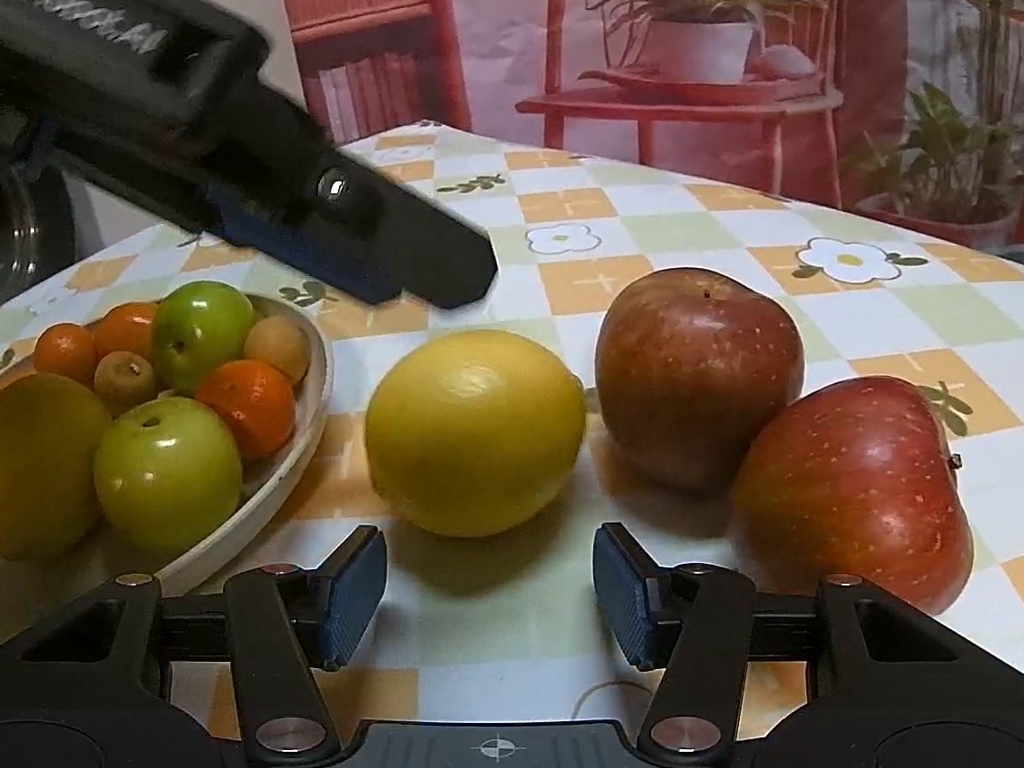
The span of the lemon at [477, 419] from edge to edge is 6 cm.
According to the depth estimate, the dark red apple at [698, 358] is 17 cm from the camera.
